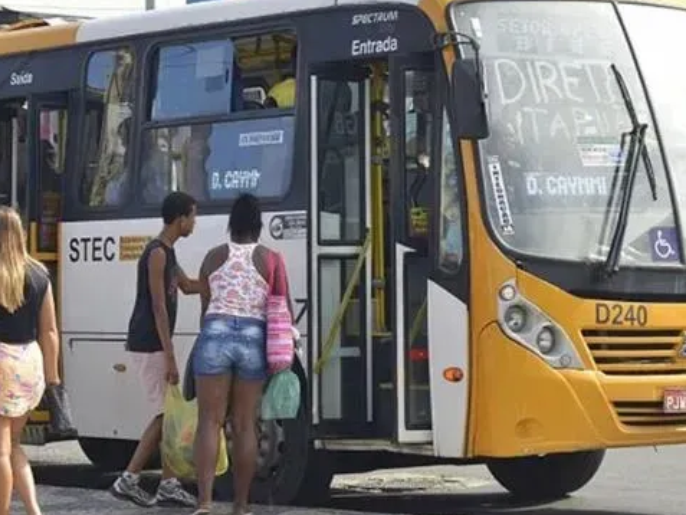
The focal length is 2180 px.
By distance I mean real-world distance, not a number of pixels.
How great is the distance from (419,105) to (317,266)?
43.5 inches

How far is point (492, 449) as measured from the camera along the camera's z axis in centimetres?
1120

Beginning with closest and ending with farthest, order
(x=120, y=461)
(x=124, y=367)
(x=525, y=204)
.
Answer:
(x=525, y=204)
(x=124, y=367)
(x=120, y=461)

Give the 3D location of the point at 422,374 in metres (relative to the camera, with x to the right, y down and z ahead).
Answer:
(0.42, 0.63, 11.64)

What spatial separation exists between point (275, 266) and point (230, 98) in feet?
6.27

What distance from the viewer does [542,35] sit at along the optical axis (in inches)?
462

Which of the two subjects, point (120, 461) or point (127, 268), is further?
point (120, 461)

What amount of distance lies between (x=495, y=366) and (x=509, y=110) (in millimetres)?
1375

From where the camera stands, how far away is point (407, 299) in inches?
461

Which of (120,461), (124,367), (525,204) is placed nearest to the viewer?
(525,204)

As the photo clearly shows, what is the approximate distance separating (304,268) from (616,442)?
82.6 inches

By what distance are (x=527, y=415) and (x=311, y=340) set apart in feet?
5.09

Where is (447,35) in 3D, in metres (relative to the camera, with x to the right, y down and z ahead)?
(0.55, -1.17, 11.44)

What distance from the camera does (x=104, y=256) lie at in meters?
13.8

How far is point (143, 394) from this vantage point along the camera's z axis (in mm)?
13424

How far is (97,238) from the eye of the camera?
13.9 meters

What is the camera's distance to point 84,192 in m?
14.0

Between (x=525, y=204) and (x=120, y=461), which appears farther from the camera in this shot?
(x=120, y=461)

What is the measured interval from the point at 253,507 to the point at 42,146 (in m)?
3.63

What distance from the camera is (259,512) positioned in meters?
11.7

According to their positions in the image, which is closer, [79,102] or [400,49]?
[400,49]

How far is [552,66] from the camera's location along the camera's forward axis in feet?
38.3

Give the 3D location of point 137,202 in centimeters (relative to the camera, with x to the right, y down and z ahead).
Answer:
(-129, -35, 1361)
